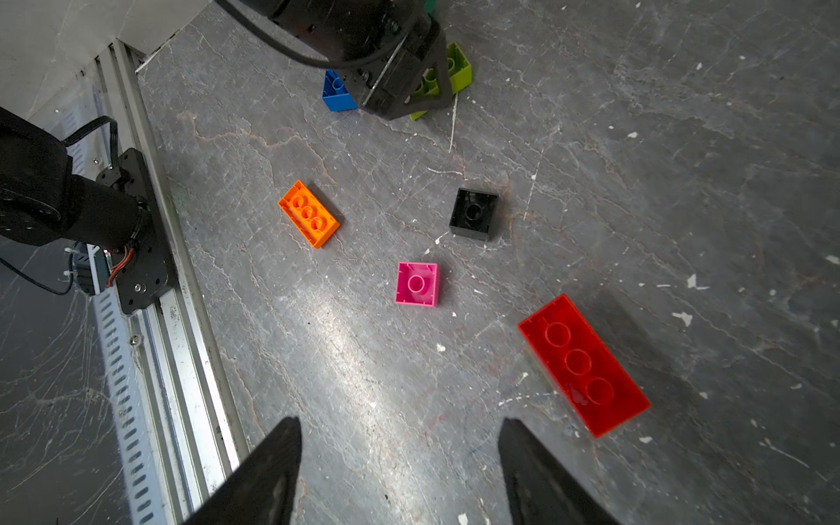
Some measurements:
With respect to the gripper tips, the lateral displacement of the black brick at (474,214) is 5.3 cm to the right.
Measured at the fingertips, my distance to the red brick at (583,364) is 11.6 cm.
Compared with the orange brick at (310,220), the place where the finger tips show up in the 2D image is lower.
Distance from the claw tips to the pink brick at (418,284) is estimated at 14.6 cm.
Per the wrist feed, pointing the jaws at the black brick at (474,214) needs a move up.
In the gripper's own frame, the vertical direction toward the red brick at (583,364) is down.
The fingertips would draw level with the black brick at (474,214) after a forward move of 16.7 cm.
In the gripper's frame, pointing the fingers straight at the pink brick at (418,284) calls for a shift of 0.8 cm to the right and 3.2 cm down.
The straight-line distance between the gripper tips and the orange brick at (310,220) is 22.6 cm.
